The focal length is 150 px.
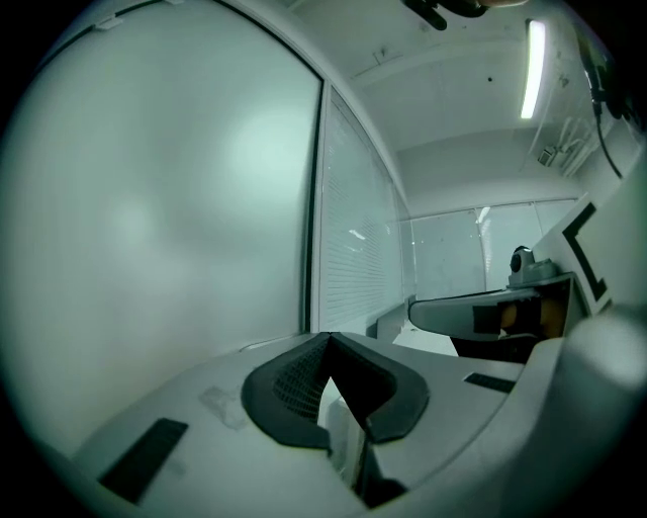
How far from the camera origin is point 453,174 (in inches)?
80.15

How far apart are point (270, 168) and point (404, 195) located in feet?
8.384

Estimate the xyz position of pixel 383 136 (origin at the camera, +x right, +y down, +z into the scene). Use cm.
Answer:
(78.0, -165.5, 169.4)

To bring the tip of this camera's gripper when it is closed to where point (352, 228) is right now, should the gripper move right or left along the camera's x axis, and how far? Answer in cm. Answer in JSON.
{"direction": "right", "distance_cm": 10.5}

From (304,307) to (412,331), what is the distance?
1.175m

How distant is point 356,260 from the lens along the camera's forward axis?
0.658m

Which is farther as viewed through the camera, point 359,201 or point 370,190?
point 370,190

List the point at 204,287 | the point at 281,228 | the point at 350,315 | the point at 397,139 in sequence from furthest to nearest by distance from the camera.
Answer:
the point at 397,139 → the point at 350,315 → the point at 281,228 → the point at 204,287

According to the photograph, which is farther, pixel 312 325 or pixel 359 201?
pixel 359 201

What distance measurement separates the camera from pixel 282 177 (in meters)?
0.382

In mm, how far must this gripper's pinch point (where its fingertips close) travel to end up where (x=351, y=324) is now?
534

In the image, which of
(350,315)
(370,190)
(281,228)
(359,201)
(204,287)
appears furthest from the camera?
(370,190)

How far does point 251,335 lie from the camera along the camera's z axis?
0.922 feet

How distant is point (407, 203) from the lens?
2456 mm

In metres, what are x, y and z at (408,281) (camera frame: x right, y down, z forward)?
(1.007, 0.301, 1.724)

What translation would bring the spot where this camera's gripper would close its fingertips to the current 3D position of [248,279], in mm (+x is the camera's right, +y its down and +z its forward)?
(-169, -7, 182)

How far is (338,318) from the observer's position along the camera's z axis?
51.4 centimetres

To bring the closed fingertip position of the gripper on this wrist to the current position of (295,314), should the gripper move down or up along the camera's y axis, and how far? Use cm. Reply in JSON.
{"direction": "down", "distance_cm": 9.7}

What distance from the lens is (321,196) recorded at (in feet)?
1.555

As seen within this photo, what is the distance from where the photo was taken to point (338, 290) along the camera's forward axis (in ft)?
1.730

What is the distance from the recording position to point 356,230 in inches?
26.96

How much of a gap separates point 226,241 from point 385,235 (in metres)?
1.035

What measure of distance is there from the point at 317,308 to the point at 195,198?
0.374 meters

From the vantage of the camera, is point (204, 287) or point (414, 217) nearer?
point (204, 287)

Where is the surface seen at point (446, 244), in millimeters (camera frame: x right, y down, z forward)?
(1933, -207, 2096)

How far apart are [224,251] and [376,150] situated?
1.473 metres

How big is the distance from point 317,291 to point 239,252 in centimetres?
22.5
